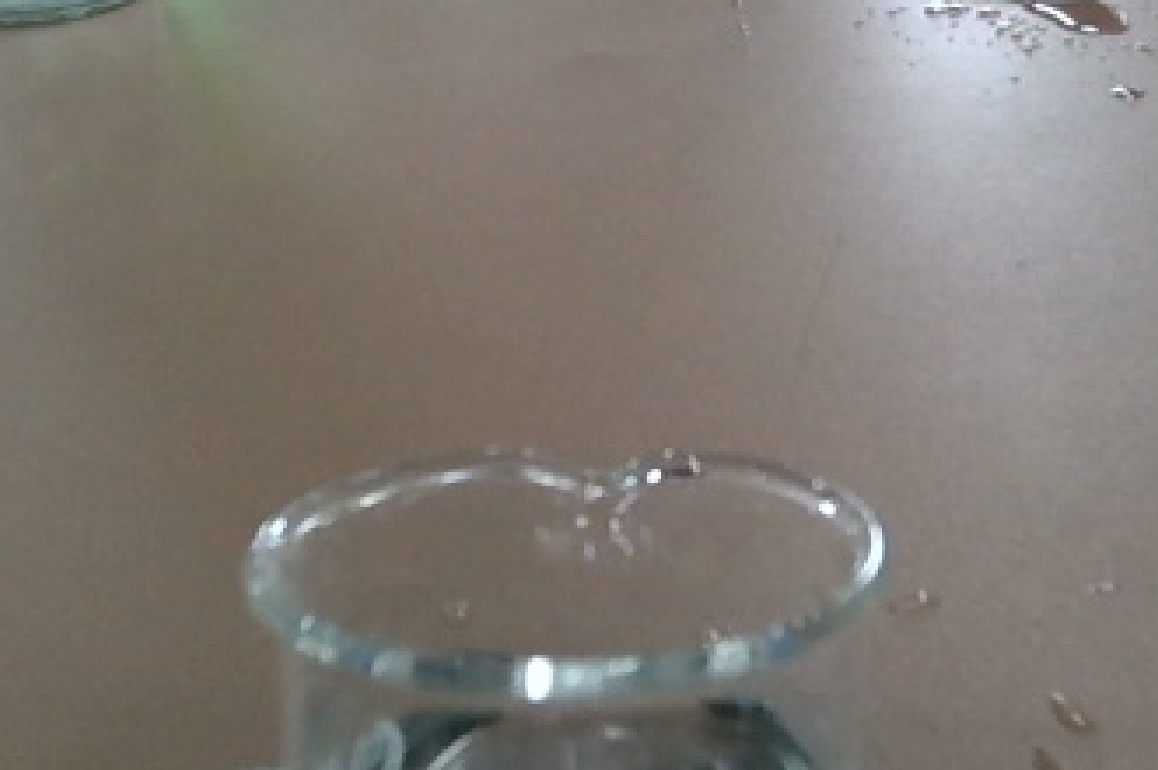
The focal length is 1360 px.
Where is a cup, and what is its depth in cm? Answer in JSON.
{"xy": [575, 687], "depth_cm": 12.8}
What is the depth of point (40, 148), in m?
0.38
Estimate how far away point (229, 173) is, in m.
0.35
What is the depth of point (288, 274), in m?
0.30
